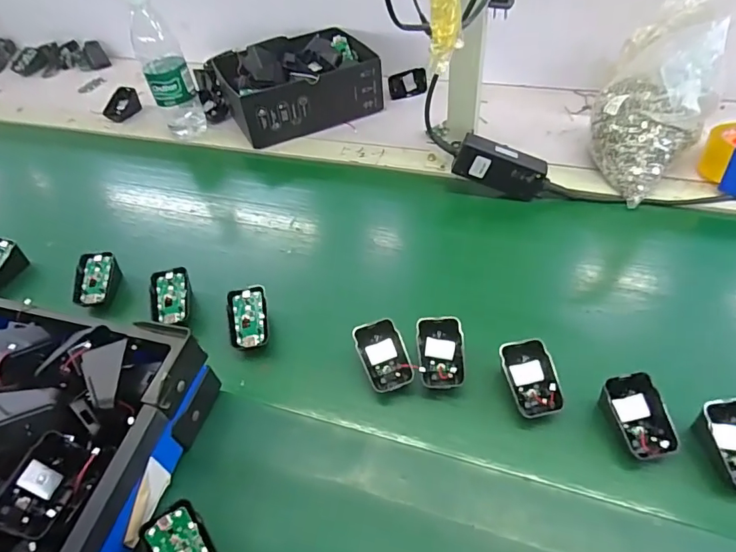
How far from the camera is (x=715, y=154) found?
628 millimetres

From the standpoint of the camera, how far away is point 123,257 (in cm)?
67.3

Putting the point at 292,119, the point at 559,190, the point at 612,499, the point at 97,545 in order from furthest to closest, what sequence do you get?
the point at 292,119, the point at 559,190, the point at 612,499, the point at 97,545

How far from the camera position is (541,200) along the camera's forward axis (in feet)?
2.197

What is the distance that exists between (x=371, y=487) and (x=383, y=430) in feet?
0.191

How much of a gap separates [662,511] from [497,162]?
415mm

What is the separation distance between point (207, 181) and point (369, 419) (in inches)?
26.50

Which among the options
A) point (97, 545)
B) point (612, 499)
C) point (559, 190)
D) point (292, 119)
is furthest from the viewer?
point (292, 119)

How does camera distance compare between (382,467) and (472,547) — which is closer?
(472,547)

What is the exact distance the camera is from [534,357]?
46.0cm

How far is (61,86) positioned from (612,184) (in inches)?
44.92

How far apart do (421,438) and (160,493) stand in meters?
0.235

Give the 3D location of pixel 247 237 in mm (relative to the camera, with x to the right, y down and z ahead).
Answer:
(-164, -52, 656)

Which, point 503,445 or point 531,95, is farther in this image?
point 531,95

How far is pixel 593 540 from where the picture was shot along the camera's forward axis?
375 millimetres

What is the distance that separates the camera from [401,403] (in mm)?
485

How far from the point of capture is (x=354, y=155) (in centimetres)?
75.8

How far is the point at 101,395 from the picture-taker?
15.48 inches

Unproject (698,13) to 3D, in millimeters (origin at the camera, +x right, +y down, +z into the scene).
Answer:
(446, -355, 653)

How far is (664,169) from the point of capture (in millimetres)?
621

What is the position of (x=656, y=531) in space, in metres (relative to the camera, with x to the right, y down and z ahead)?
(0.224, 0.198, 0.374)

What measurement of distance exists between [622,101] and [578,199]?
0.428 ft

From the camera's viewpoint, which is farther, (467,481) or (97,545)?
(467,481)
